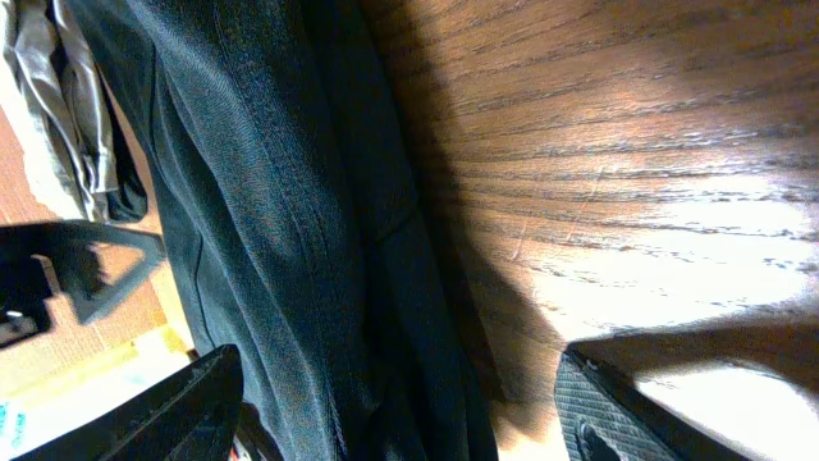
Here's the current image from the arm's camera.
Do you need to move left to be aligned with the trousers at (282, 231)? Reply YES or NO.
YES.

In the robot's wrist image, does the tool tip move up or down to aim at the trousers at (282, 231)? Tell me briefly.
Go up to aim at the trousers at (282, 231).

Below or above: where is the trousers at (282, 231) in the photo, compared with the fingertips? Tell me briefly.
The trousers at (282, 231) appears above the fingertips in the photo.

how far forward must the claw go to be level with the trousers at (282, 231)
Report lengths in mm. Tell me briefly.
About 20 mm.

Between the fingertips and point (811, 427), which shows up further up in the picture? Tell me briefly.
In the picture, the fingertips appear further up.

